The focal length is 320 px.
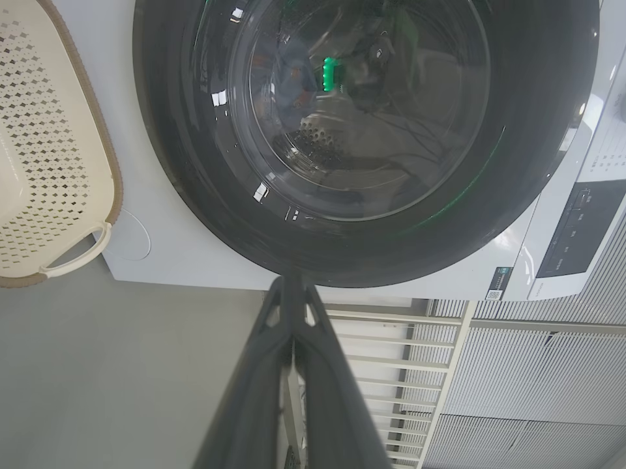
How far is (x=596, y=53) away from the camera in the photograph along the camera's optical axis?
270 mm

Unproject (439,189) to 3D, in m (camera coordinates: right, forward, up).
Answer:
(0.151, 0.384, 0.053)

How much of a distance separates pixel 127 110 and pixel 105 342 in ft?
1.376

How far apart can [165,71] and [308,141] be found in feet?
0.603

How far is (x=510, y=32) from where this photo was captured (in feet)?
0.934

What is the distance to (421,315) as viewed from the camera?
1.513 m

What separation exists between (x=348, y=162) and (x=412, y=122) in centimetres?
9.2

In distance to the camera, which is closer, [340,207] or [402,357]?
[340,207]

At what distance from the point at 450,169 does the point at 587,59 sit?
0.497 feet

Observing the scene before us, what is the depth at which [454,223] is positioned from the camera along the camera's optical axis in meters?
0.383

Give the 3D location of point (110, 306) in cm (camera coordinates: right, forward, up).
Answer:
(-37.4, 57.6, -13.4)

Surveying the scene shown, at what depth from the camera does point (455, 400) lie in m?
1.800

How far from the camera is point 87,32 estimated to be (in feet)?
1.136

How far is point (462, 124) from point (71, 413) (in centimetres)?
70.2

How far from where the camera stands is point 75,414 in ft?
1.640

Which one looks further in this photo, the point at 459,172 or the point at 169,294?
the point at 169,294

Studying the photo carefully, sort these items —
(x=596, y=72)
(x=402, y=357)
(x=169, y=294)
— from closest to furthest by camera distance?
(x=596, y=72), (x=169, y=294), (x=402, y=357)

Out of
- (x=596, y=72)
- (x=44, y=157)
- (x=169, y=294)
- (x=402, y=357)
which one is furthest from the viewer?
(x=402, y=357)

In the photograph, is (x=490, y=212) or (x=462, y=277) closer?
(x=490, y=212)

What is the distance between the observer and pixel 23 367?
0.412 m

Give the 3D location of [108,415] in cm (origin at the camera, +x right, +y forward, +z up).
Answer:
(-37.8, 57.2, -33.6)

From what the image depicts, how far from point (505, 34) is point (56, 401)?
739mm

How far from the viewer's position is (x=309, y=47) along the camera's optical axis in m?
0.374
